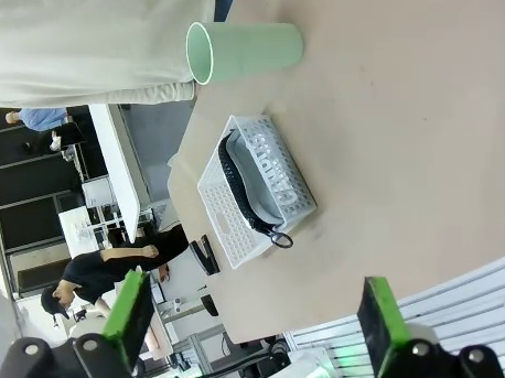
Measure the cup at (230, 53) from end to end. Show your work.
Real size: about 16.1 cm
Endpoints: (186, 53), (302, 53)
Size in pixels = 302 - 186 = 116 px
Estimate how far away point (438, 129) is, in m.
0.397
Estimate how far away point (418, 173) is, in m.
0.430
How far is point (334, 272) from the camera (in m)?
0.606
